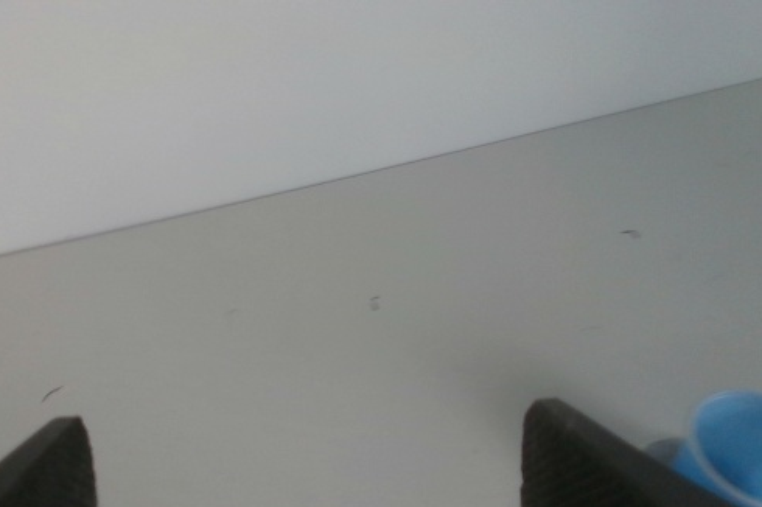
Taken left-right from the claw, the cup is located 26.4 cm to the right.
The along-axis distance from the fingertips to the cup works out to 25.5 cm.
